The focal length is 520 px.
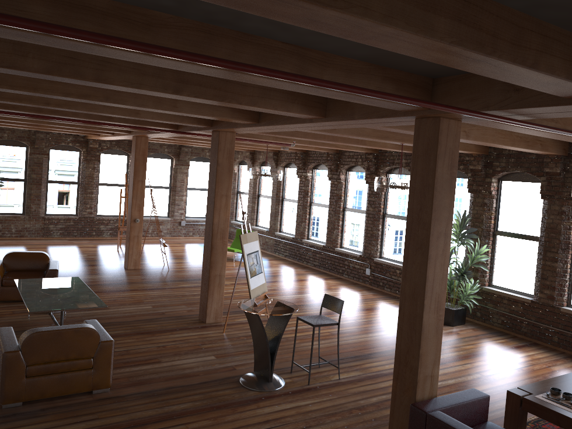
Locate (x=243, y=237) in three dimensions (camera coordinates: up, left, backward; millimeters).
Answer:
(-337, 614, -7527)

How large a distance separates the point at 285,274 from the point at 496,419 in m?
7.56

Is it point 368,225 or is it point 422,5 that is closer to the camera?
point 422,5

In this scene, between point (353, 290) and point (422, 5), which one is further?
point (353, 290)

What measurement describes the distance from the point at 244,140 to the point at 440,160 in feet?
17.4

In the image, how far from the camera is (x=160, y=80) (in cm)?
455

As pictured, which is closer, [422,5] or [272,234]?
[422,5]

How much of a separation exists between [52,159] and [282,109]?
12.4 metres

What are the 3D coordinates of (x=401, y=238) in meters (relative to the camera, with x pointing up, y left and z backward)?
(-0.53, -2.57, -11.56)

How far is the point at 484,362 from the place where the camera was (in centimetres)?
753

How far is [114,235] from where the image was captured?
1656 centimetres

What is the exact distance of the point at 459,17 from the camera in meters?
2.31

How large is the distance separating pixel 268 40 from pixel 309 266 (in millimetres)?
11048

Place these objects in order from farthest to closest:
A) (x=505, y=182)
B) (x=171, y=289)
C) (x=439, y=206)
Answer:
(x=171, y=289) → (x=505, y=182) → (x=439, y=206)

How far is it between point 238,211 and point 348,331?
33.3 ft

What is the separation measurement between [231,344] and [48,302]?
252cm

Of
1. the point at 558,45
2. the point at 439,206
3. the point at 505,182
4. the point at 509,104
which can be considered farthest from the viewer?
the point at 505,182

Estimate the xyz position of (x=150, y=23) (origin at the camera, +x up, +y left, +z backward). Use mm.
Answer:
(1128, 799, -3009)

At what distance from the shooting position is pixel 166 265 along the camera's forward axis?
12887 mm

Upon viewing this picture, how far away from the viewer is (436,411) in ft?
14.5

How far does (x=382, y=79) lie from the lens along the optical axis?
4028 millimetres

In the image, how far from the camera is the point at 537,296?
8705mm

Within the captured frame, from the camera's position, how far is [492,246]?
959cm
